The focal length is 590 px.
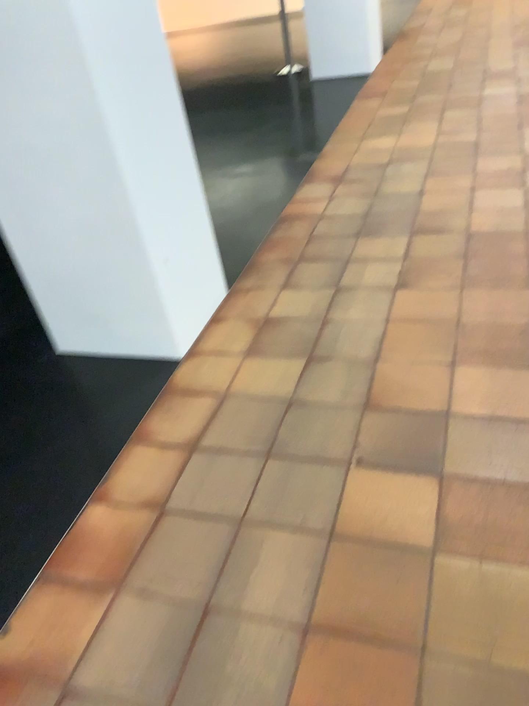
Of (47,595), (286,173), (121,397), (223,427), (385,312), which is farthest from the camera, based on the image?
(286,173)

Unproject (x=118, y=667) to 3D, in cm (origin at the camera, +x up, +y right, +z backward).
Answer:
(-73, -33, -133)

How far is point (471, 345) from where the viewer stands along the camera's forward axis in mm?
2051

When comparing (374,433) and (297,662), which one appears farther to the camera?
(374,433)

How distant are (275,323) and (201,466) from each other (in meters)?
0.78

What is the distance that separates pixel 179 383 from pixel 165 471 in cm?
43

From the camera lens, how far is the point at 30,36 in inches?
66.4

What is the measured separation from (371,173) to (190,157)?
5.32 ft

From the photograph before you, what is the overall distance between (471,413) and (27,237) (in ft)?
5.44

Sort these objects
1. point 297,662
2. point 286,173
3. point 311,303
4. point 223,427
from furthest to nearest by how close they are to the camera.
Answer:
point 286,173, point 311,303, point 223,427, point 297,662

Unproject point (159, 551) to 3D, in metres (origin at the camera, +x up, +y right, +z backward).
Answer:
(-0.55, -0.28, -1.57)

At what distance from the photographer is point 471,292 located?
2322mm

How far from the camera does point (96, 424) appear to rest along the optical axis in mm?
2061

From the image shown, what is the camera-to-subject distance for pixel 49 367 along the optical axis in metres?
2.42

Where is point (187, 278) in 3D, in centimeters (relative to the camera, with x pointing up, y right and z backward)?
(27, -30, -233)

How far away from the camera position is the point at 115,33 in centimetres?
182

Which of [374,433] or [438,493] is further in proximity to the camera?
[374,433]

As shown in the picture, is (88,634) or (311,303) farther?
(311,303)

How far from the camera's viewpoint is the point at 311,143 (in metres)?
4.32

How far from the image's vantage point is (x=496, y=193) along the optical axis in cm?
306

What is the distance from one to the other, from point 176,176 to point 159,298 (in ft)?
1.51

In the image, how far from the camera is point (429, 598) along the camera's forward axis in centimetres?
134

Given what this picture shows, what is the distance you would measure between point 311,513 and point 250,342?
87cm
